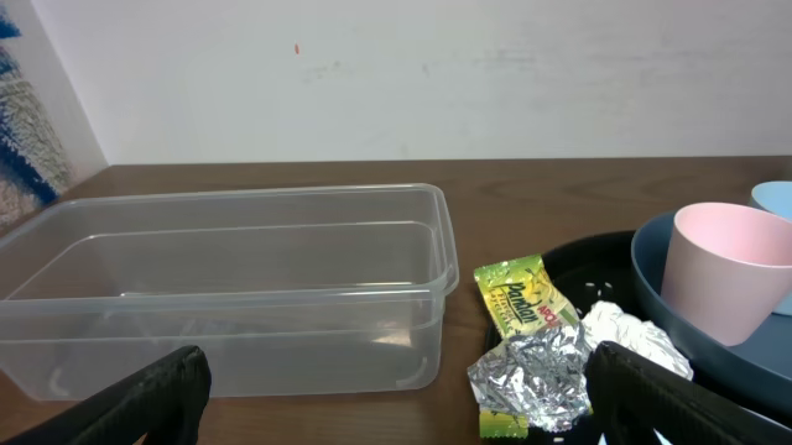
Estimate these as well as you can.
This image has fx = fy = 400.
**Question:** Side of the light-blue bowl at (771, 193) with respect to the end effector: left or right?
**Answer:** That's right.

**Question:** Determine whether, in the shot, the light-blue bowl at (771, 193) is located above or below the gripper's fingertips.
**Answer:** In the shot, the light-blue bowl at (771, 193) is above the gripper's fingertips.

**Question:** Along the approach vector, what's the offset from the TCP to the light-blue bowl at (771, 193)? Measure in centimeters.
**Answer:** The light-blue bowl at (771, 193) is 21.1 centimeters ahead.

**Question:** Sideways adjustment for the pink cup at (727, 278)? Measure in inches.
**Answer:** Around 8.0 inches right.

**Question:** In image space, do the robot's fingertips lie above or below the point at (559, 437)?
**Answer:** In the camera image, the robot's fingertips are above the point at (559, 437).

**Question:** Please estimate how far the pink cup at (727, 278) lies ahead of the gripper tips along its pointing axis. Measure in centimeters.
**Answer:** I'd say 13.4 centimeters.

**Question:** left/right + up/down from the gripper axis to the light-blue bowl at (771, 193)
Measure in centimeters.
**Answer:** Move 28.3 centimeters right and 4.0 centimeters down.

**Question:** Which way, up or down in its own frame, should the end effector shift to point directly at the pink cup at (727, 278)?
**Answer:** Go down.

